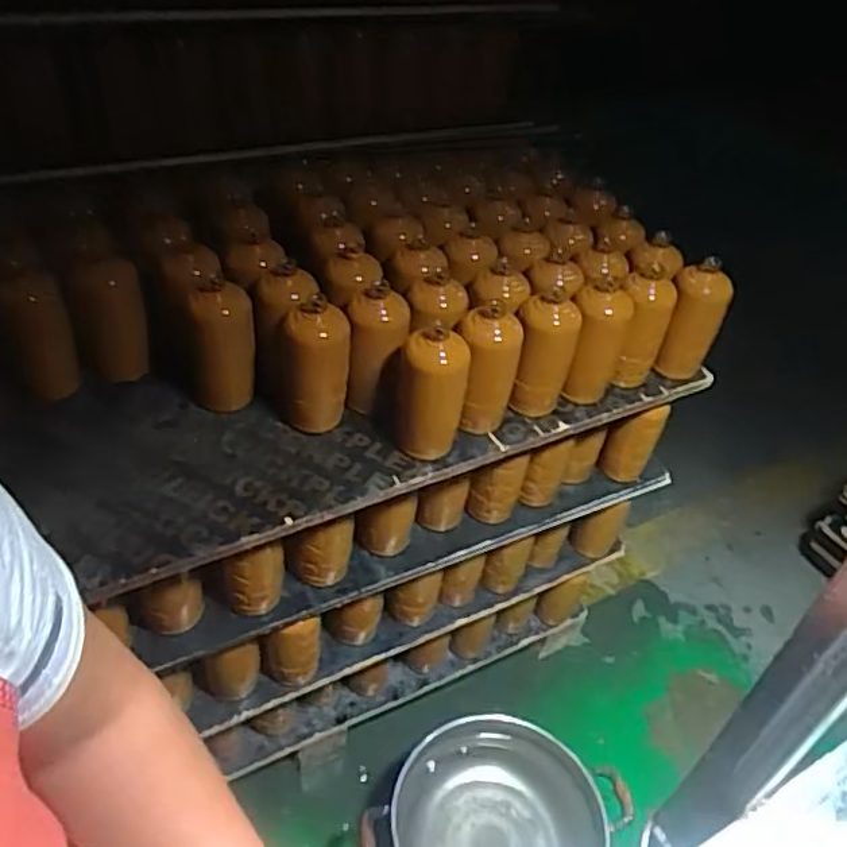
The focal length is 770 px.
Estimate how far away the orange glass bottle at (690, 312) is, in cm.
113.5
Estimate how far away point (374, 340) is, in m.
0.960
